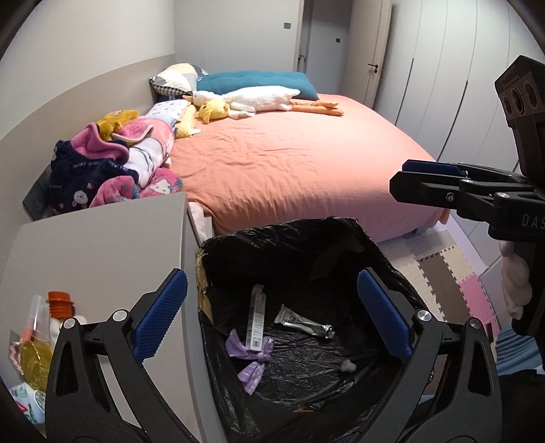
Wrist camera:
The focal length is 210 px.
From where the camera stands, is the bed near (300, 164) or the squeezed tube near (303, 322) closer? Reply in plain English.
Between the bed near (300, 164) and the squeezed tube near (303, 322), the one that comes first in depth is the squeezed tube.
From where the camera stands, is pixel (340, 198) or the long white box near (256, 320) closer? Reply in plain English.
Between pixel (340, 198) and the long white box near (256, 320), the one that comes first in depth is the long white box near (256, 320).
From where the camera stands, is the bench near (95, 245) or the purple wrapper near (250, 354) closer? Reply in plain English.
Between the bench near (95, 245) and the purple wrapper near (250, 354), the one that comes first in depth is the bench.
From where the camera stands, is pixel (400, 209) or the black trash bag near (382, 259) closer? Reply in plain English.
Between pixel (400, 209) and the black trash bag near (382, 259), the one that comes first in depth is the black trash bag near (382, 259).
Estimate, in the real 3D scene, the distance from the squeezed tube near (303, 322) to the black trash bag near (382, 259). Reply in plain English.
Between the squeezed tube near (303, 322) and the black trash bag near (382, 259), the distance is 24.0 centimetres.
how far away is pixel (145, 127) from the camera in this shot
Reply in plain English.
Pixel (145, 127) lies at roughly 62.8 centimetres from the camera.
